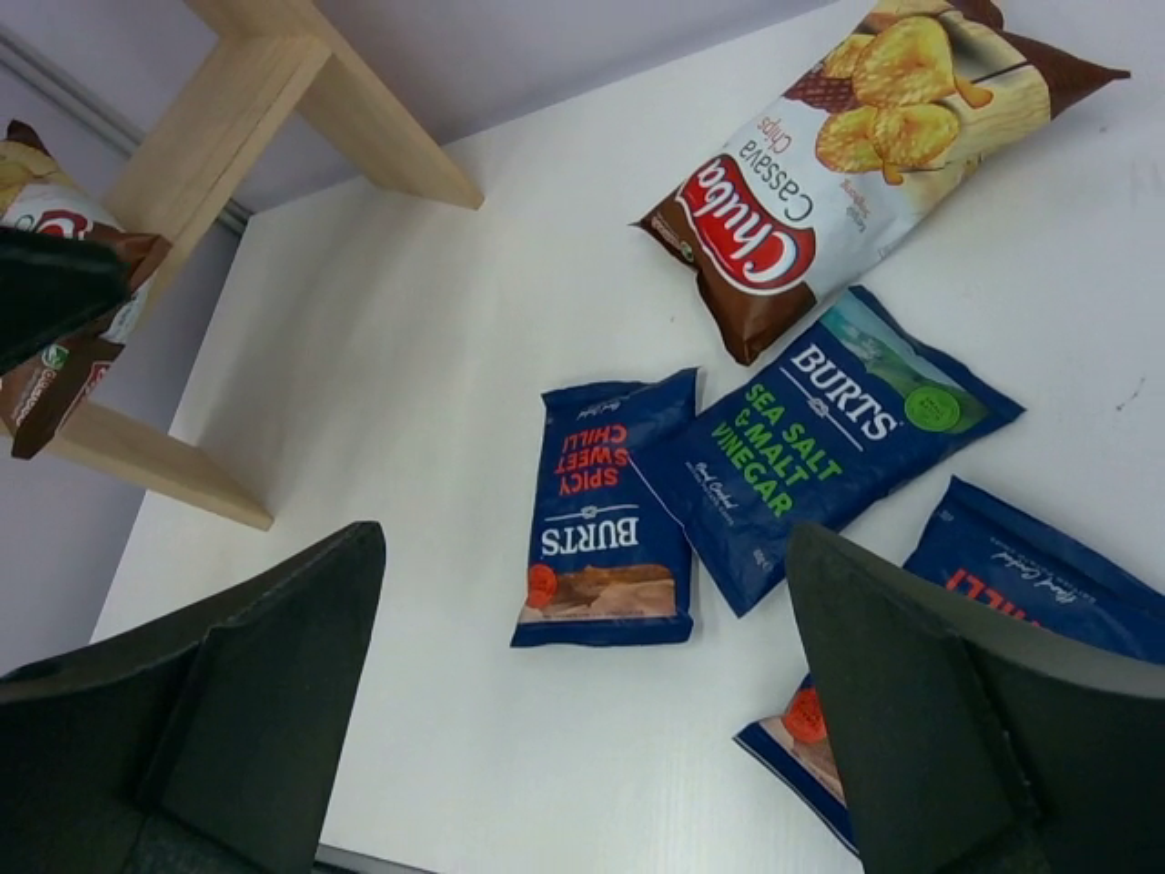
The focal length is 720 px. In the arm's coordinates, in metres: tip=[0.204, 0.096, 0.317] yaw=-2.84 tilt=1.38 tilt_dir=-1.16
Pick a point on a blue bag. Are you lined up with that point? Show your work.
Blue bag: at (608, 578)
Where the gripper would land if lowered straight down: (857, 706)
Offset right in the image ~ -0.138 m
Offset up in the image ~ 0.087 m
Image right, in the arm's axes = (cos(yaw), sin(yaw)) = (cos(-2.84), sin(-2.84)) = (-0.955, -0.297)
Image up, in the arm's axes = (-sin(yaw), cos(yaw)) = (0.297, -0.955)
Move = offset right * image right + offset up * image up = -0.138 * (-0.955, -0.297) + 0.087 * (0.297, -0.955) = (0.158, -0.042) m
Target = tip + move = (0.204, 0.096) + (0.158, -0.042) = (0.362, 0.054) m
Distance to move = sqrt(0.158**2 + (-0.042)**2) = 0.163 m
Lined up (within 0.02 m)? 0.163 >= 0.02, so no
